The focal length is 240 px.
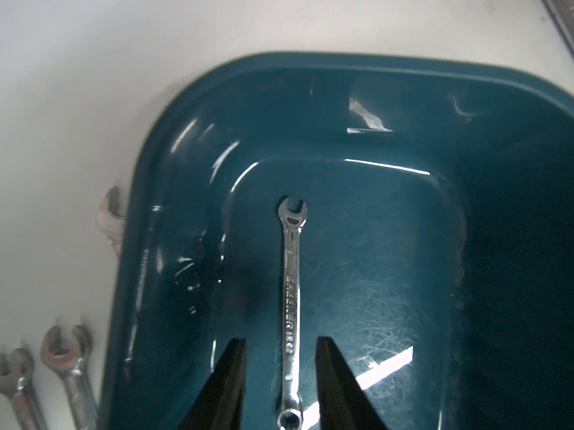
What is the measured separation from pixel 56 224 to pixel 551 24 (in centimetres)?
32.3

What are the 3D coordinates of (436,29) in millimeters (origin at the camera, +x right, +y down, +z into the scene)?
(91, -106, 146)

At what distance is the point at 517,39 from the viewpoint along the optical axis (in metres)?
0.145

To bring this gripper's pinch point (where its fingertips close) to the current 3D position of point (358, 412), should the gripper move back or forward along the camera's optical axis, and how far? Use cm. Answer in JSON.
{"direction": "back", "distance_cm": 3.5}

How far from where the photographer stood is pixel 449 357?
0.445 ft

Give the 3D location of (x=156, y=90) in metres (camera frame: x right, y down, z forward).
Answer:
(-0.083, -0.074, 0.150)

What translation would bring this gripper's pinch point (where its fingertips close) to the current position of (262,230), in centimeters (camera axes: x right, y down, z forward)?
(-1.3, -4.1, 4.2)

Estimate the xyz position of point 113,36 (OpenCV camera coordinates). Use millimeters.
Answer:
(-113, -109, 153)

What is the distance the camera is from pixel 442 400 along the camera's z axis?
135 mm

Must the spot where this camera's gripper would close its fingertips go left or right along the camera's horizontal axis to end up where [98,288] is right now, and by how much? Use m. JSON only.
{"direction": "left", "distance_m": 0.113}

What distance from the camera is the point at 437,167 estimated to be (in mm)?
131

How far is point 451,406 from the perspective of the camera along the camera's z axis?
13.5cm

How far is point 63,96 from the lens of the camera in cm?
15.2

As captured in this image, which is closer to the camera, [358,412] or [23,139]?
[358,412]

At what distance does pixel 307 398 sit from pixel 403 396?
5.3 centimetres

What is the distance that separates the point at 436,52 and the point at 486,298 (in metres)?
0.134

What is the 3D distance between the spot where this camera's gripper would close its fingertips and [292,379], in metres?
0.054

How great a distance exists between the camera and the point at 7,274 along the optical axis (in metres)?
0.147

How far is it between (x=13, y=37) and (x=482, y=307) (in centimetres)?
32.6

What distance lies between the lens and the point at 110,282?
145mm

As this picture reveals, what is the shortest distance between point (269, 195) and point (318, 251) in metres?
0.041

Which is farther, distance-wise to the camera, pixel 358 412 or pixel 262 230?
pixel 262 230

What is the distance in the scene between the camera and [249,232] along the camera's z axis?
13.8 cm

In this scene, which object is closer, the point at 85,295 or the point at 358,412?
the point at 358,412

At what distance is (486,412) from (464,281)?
0.203 ft
